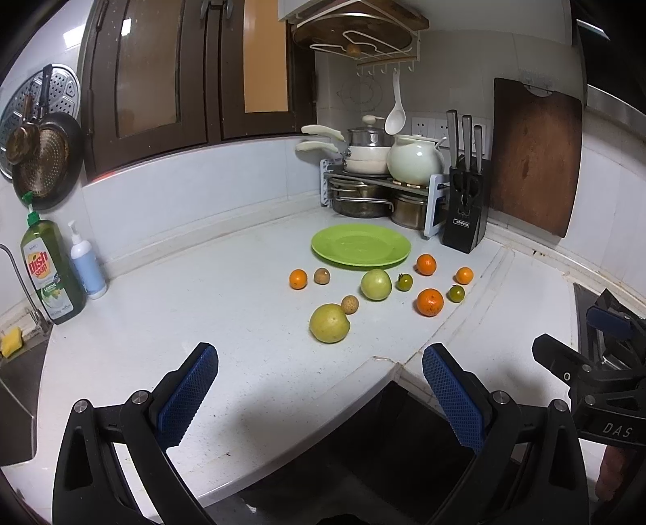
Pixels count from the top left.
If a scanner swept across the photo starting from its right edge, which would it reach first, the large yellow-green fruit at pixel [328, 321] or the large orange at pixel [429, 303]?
the large orange
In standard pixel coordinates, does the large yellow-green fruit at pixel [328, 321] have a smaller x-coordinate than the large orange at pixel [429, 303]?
yes
